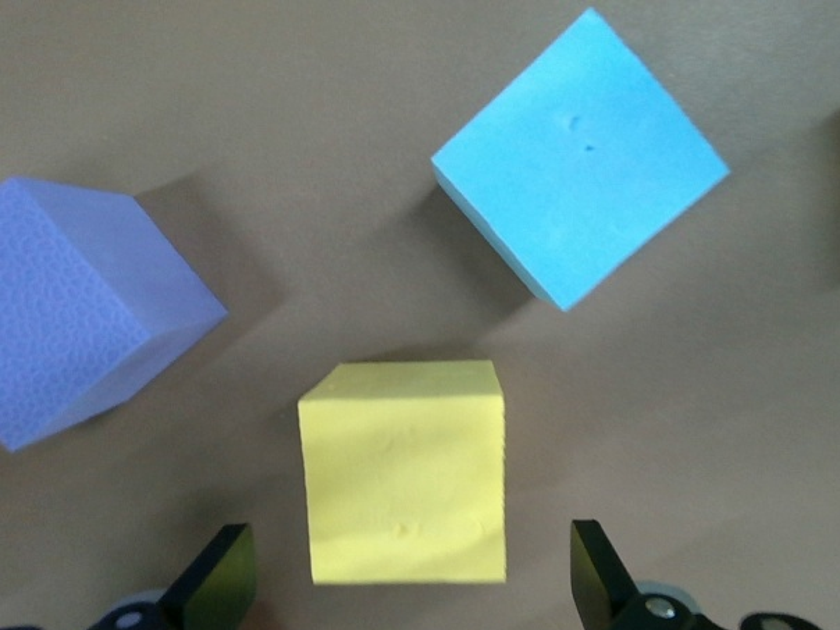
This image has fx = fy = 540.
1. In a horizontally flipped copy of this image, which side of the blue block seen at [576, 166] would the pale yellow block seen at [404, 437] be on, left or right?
right
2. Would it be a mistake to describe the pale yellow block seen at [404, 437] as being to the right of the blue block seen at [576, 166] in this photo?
yes
